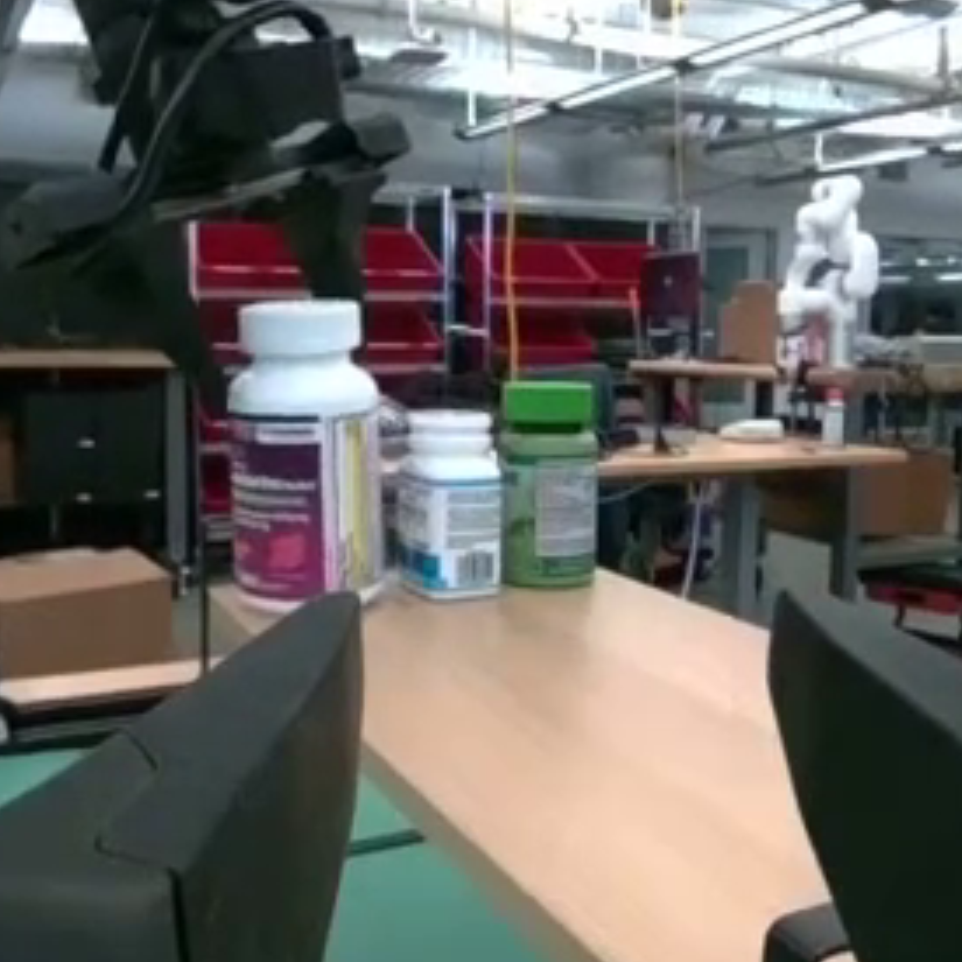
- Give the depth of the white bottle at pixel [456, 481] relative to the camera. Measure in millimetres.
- Maybe 504 millimetres.
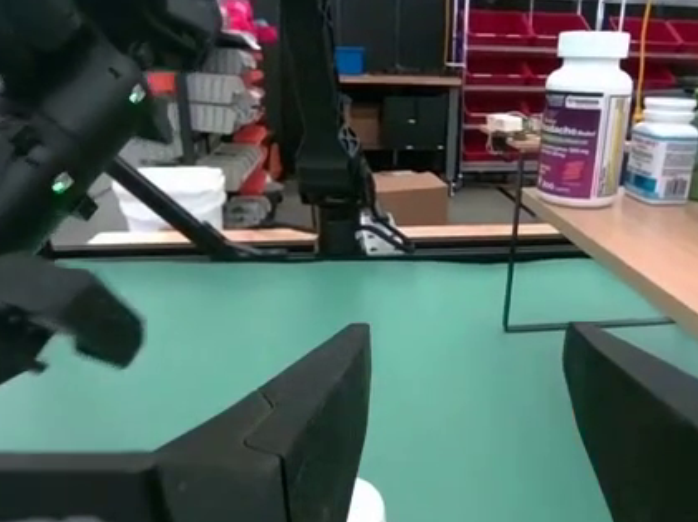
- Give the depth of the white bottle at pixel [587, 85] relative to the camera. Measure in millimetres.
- Maybe 390 millimetres.
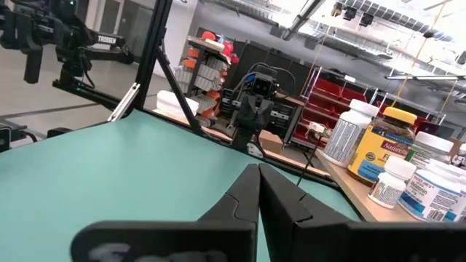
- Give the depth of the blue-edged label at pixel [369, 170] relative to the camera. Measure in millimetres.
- Maybe 393 millimetres.
